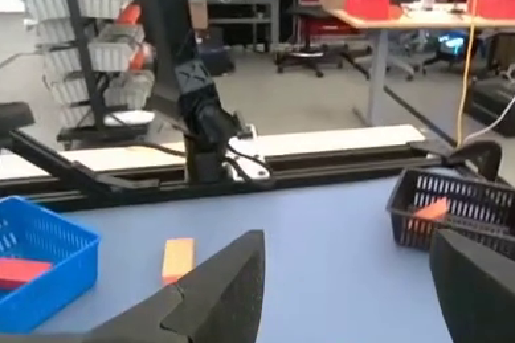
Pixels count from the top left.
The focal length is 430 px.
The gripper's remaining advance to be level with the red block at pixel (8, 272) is 10.3 in.
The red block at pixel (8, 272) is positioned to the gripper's left.
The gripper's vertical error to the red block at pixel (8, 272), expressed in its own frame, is 7.2 in down.
